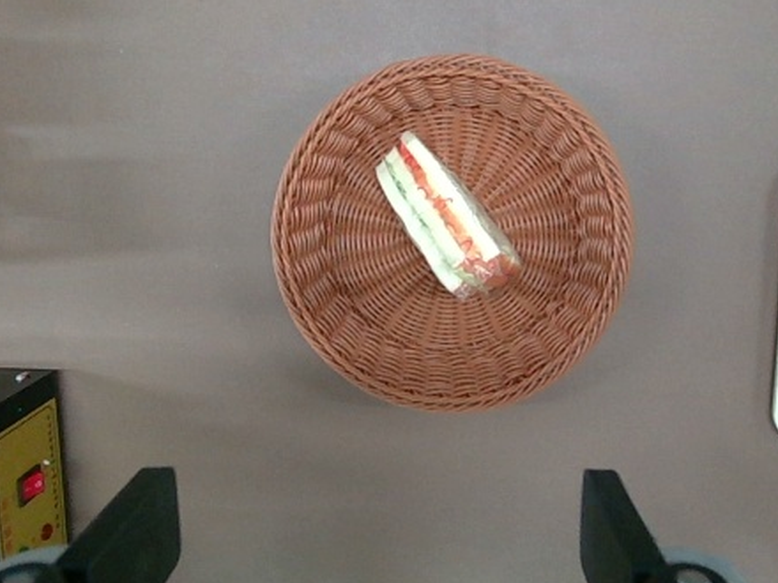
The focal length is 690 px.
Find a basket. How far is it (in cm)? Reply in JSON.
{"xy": [343, 304], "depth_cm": 60.6}
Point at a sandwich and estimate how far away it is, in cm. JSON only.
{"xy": [446, 219], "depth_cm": 50.0}
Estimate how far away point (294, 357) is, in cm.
63.4
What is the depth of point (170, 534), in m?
0.144
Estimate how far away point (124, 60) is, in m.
0.591
